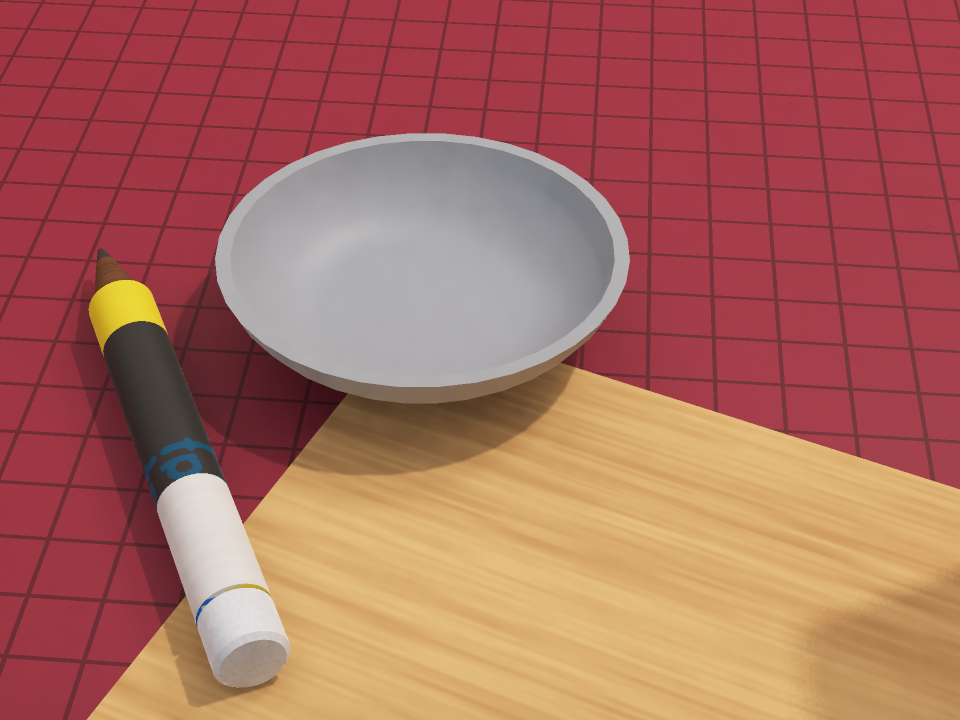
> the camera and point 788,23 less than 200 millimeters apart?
no
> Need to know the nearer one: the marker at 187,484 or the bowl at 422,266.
the marker
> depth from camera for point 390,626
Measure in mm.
295 millimeters
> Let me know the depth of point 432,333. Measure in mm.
348 millimeters
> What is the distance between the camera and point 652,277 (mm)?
369 millimeters
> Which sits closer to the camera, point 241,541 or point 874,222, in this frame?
point 241,541
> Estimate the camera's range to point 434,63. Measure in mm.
434 millimeters
